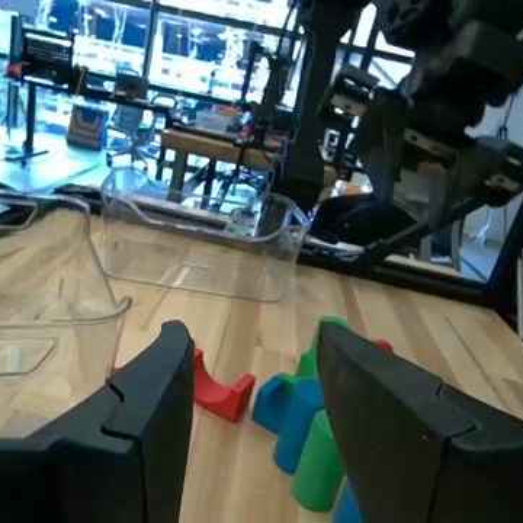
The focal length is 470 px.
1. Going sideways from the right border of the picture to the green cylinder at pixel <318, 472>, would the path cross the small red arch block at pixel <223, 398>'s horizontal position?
No.
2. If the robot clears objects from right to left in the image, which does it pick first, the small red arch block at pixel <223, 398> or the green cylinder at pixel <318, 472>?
The green cylinder.
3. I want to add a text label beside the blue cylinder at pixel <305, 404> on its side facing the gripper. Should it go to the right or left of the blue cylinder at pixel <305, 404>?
Left.
